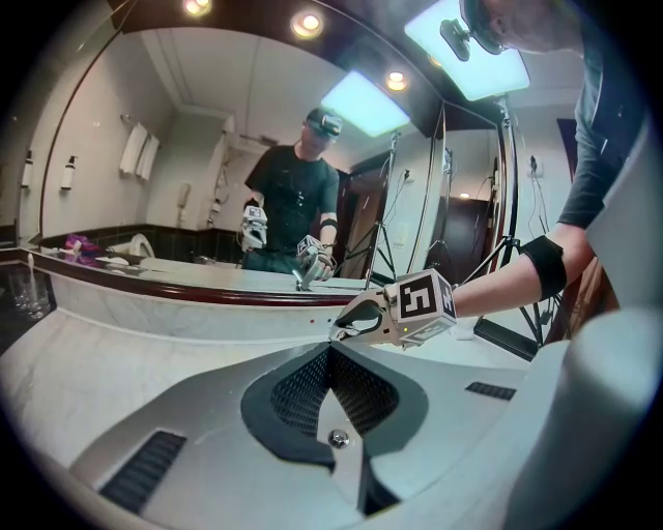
Input: Can you tell me whether the surface at [292, 166] or the surface at [188, 223] is closer to the camera?
Output: The surface at [292, 166].
Input: Can you tell me whether the surface at [364, 204] or the surface at [283, 267] is closer to the camera?
Output: The surface at [283, 267].
Input: Can you tell me whether the surface at [227, 363] or the surface at [448, 215] is closer to the camera?
Output: The surface at [227, 363].
Input: Report the depth value at the surface at [197, 234].
Output: 132.0 cm.
